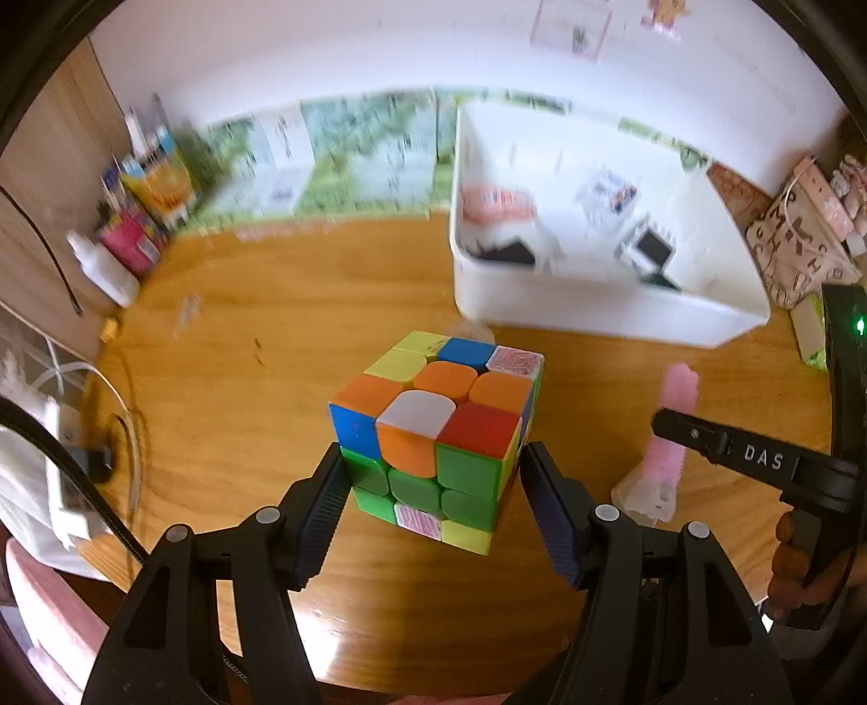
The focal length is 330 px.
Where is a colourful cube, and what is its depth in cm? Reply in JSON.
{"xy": [432, 429], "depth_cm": 8.7}
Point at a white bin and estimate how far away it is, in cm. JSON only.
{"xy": [549, 158], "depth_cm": 33.3}
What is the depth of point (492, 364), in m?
0.112
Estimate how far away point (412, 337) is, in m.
0.130
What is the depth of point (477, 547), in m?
0.104
